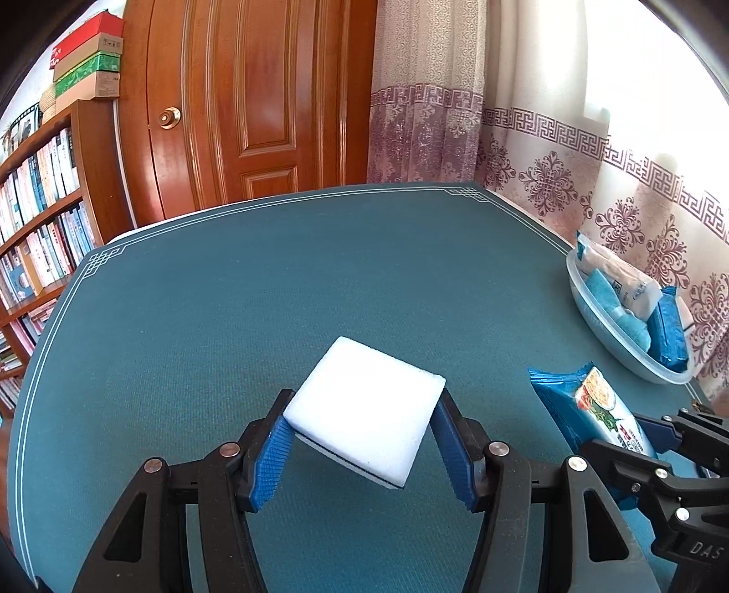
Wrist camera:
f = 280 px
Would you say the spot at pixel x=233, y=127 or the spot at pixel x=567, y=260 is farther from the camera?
the spot at pixel x=233, y=127
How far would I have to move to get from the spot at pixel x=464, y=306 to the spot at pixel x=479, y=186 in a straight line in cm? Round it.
approx. 42 cm
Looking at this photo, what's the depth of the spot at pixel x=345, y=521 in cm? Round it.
approx. 12 cm
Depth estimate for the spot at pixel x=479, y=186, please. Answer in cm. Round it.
approx. 52 cm
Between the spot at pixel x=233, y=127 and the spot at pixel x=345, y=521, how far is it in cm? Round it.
approx. 96 cm
